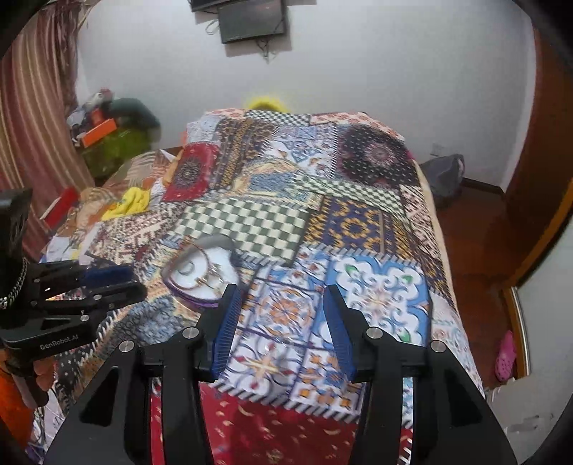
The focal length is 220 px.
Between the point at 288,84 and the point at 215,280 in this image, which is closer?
the point at 215,280

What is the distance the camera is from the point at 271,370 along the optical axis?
0.592 feet

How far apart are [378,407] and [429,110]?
1649mm

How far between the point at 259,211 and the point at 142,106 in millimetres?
1646

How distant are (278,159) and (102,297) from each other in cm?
51.1

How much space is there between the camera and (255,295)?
0.814ft

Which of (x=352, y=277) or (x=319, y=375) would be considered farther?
(x=352, y=277)

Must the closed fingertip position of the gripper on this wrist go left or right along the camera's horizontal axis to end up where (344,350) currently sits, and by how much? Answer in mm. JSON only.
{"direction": "right", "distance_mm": 24}

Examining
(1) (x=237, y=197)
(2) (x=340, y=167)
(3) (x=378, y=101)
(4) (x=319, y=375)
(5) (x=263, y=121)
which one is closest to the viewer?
(4) (x=319, y=375)

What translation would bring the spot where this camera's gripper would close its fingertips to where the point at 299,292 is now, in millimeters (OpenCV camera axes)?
(21, 27, 119)

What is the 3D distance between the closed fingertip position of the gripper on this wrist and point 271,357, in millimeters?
104

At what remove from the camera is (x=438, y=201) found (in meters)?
1.085

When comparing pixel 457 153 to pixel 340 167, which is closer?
pixel 340 167

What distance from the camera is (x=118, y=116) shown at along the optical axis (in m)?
1.107

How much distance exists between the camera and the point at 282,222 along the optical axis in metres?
0.327

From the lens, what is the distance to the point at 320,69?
1.050m

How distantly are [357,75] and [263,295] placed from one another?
1.397 metres

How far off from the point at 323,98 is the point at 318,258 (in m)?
1.306

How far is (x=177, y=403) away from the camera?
0.043 metres

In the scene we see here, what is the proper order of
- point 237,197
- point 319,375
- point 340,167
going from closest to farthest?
1. point 319,375
2. point 237,197
3. point 340,167

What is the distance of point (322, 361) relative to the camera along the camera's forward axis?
0.186m

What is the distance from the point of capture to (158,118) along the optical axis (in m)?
1.412

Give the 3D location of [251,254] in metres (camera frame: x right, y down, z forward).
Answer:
(-0.038, 0.024, 0.295)

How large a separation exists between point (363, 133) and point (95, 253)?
0.777 m

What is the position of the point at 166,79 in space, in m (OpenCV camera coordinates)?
(-0.838, -1.163, 1.165)

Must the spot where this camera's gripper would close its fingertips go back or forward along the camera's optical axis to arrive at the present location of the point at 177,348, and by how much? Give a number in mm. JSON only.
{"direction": "back", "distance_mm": 63}

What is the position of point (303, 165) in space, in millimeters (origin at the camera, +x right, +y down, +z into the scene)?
(65, -198, 586)
